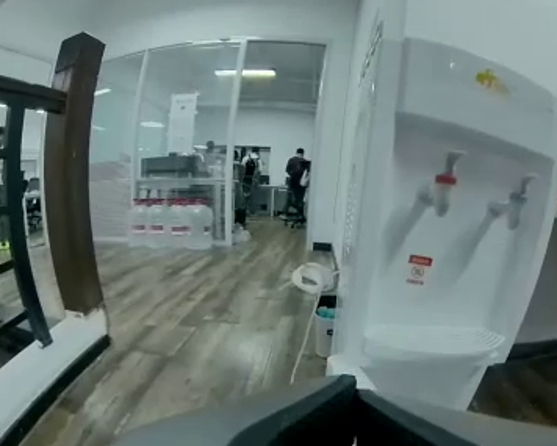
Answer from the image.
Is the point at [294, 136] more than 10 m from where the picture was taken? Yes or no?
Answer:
no
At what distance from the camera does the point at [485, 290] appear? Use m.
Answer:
About 0.25 m from the camera.
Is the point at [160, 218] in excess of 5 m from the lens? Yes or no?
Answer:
no
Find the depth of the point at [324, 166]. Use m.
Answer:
Maybe 2.59 m.
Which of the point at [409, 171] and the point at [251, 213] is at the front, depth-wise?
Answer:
The closer one is the point at [409, 171].
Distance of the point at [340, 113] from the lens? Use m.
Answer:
Roughly 2.50 m.
